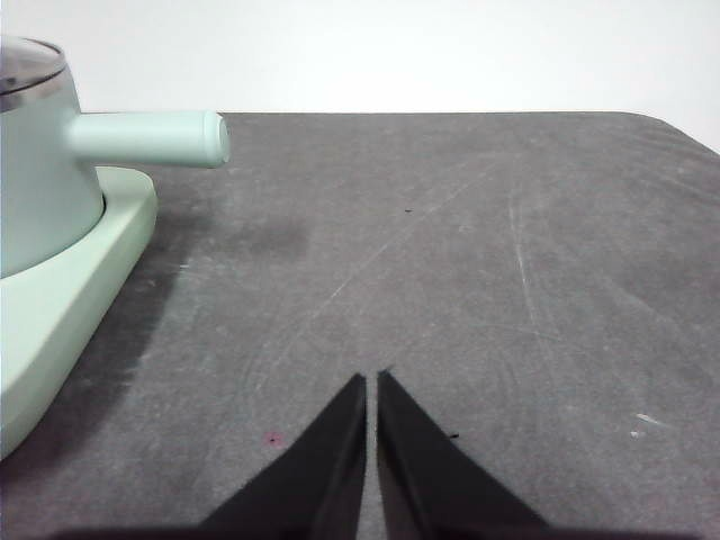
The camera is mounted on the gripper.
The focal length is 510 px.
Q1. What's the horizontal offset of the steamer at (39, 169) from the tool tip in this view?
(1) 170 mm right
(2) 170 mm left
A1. 2

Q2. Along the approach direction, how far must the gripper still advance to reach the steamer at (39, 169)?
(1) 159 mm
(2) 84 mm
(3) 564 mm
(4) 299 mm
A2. 1

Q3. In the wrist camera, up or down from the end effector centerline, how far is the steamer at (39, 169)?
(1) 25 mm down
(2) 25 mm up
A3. 2

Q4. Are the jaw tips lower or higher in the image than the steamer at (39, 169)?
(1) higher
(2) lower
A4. 2

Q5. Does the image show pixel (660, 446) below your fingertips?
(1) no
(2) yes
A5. 2

